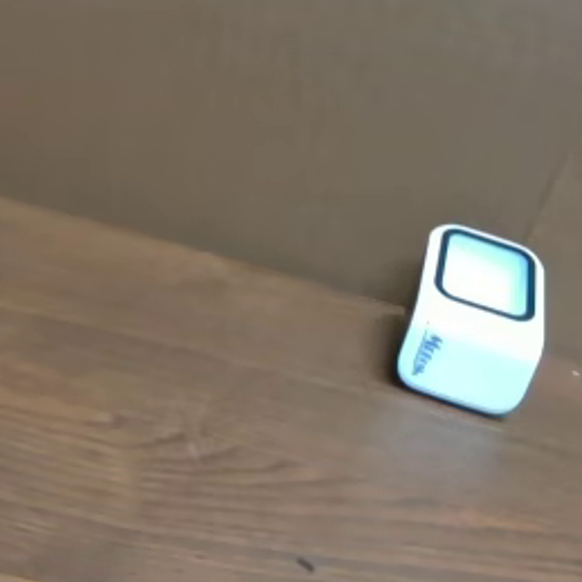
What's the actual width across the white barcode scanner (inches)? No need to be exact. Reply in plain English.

roughly 3 inches

